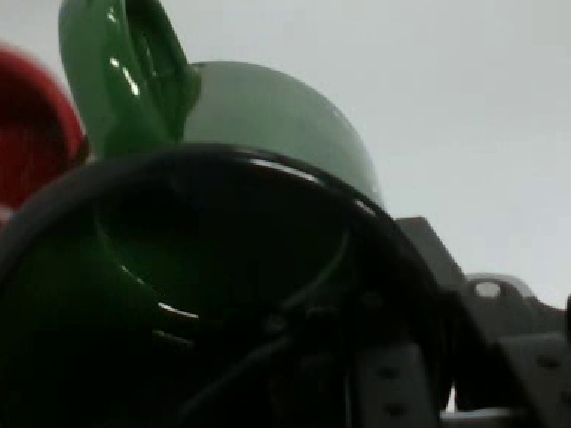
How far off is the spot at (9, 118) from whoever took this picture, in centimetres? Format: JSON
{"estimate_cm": 37}

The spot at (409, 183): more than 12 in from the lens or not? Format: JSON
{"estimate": true}

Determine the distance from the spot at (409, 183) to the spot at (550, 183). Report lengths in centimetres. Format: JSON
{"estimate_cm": 6}

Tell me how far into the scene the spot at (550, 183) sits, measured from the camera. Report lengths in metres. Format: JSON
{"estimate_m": 0.39}

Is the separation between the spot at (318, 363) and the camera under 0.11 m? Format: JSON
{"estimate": false}

